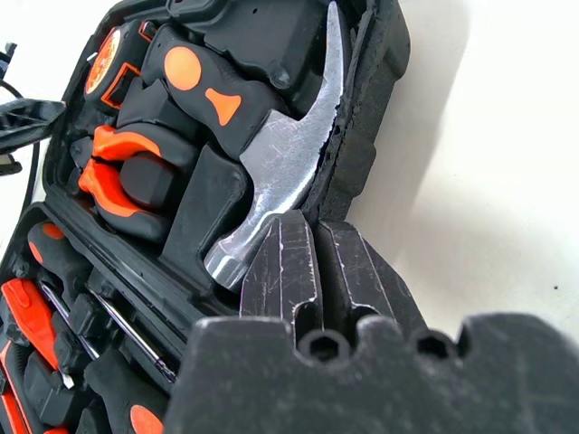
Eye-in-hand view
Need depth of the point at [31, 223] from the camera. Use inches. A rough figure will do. About 10 in from the camera.
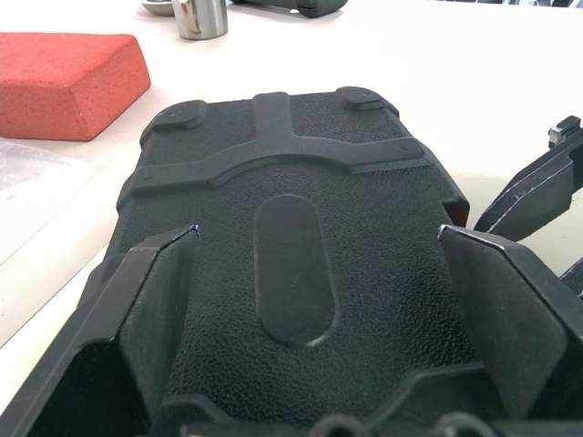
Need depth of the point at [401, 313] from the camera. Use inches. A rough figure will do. About 4 in from the camera.
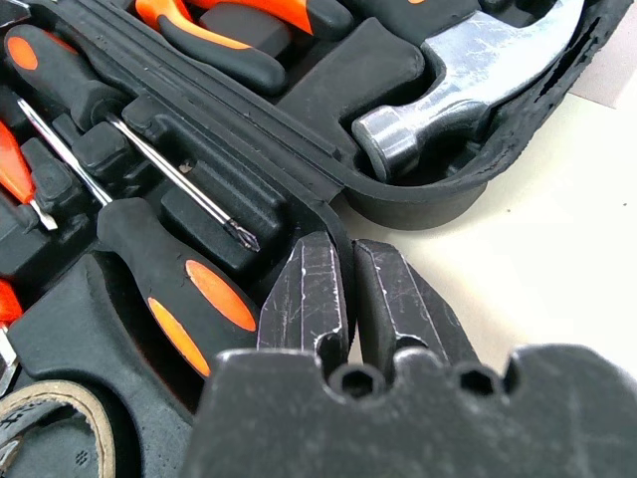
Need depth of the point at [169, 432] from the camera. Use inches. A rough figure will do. About 4 in from the camera.
